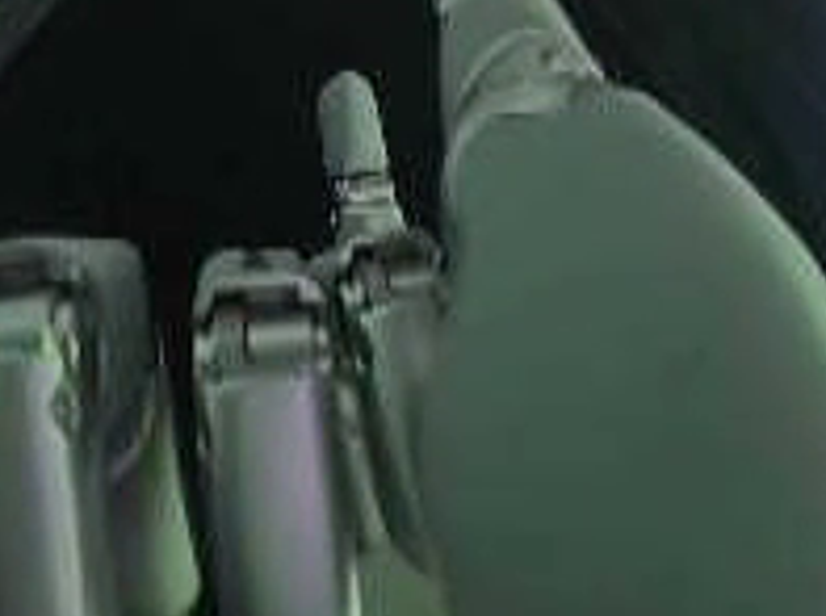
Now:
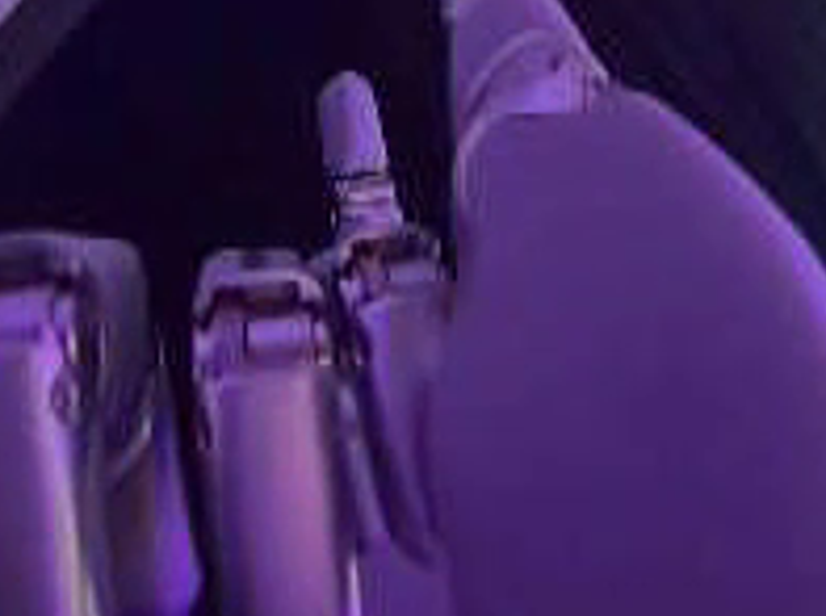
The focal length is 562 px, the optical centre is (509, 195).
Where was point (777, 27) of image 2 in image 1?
[757, 36]
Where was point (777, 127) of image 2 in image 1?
[756, 136]
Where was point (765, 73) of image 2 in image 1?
[743, 81]
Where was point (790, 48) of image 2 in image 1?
[769, 57]
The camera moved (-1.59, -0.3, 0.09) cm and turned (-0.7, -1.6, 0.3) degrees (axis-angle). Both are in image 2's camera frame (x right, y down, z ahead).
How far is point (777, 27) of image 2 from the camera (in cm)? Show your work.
In image 1: (757, 36)
Lens distortion: too large to triangulate
Depth by eye ≈ 140.9 cm
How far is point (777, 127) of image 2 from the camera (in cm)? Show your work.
In image 1: (756, 136)
Lens distortion: too large to triangulate
Depth by eye ≈ 127.1 cm
